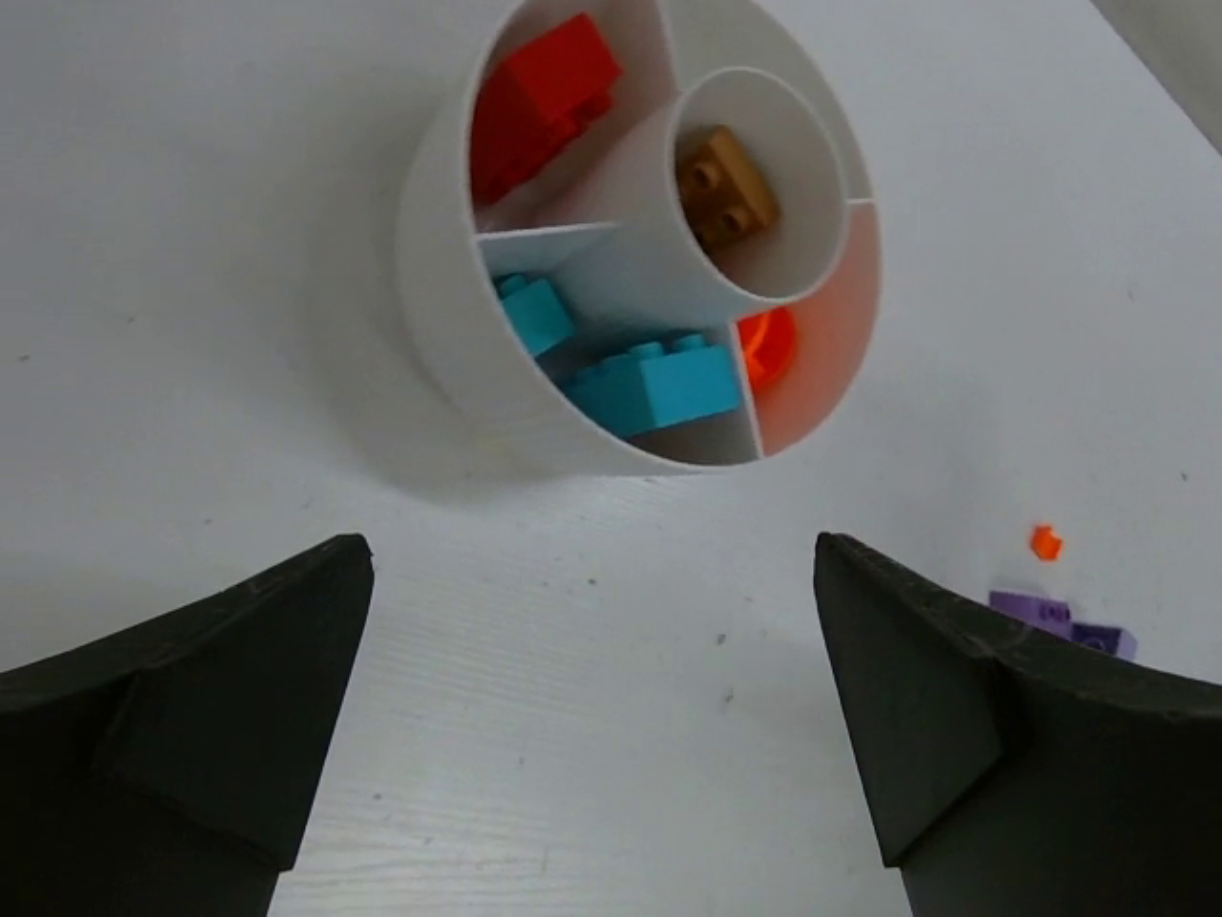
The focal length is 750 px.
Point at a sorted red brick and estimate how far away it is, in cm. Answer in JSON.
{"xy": [554, 86], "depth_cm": 19.4}
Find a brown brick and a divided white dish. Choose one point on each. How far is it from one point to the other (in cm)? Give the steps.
Brown brick: pixel (726, 182), depth ≈ 22.1 cm
Divided white dish: pixel (459, 325), depth ≈ 20.1 cm
Offset across the image ≈ 8.8 cm
Depth offset = 22.1 − 20.1 = 2.0 cm
Distance = √(offset across the image² + depth offset²) = √(8.8² + 2.0²) = 9.0 cm
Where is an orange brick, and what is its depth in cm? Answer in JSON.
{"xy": [764, 348], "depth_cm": 26.4}
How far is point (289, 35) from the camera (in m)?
0.246
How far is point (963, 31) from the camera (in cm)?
43.9
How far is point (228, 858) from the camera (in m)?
0.097
